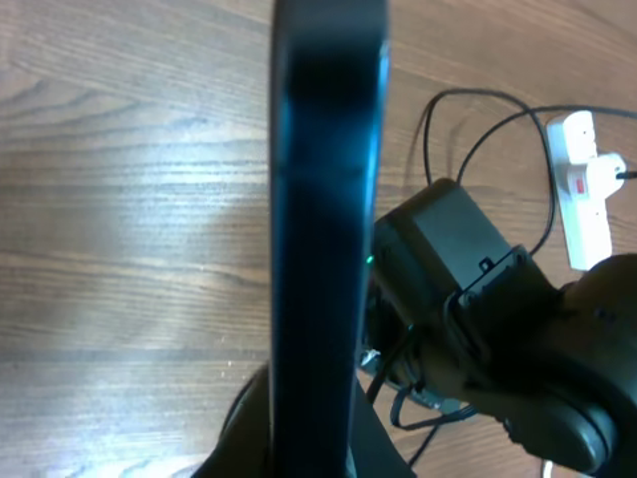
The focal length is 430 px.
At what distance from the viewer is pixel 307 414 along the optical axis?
0.187 ft

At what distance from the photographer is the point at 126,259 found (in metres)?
0.323

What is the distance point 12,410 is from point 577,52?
72.9 centimetres

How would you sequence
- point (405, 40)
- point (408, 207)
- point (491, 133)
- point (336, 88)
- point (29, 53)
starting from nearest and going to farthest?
point (336, 88), point (408, 207), point (29, 53), point (405, 40), point (491, 133)

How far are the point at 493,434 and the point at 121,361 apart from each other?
1.514 ft

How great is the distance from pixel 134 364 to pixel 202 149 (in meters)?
0.181

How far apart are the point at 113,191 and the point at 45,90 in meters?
0.082

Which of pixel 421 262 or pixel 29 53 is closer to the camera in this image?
pixel 421 262

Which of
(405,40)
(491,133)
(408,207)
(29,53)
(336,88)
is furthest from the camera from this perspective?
(491,133)

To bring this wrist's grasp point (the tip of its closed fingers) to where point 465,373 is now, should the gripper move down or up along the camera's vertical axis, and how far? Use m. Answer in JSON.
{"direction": "down", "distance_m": 0.031}

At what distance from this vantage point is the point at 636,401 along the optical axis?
14.6 cm

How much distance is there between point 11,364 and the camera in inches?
11.37

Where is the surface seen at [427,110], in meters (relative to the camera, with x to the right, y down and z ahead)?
(0.115, -0.135, 0.463)

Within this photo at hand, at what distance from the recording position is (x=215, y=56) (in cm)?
34.7

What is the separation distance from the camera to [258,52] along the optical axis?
0.365m

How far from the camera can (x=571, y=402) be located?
0.157m

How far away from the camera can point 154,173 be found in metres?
0.329

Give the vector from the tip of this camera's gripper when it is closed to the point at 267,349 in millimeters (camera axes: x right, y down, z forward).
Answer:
(-39, 66, 294)

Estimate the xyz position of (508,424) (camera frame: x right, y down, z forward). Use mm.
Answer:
(77, 75, 179)

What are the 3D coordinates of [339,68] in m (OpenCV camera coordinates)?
(0.002, -0.016, 0.041)

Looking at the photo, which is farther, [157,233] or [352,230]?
[157,233]

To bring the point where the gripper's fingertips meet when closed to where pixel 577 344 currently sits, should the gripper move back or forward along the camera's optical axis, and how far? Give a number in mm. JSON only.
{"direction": "forward", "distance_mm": 67}

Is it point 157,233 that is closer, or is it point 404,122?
point 157,233

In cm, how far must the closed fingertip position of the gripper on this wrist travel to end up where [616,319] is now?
13.8

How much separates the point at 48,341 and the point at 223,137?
0.206 meters

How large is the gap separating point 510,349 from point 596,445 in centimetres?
4.5

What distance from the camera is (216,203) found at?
356 millimetres
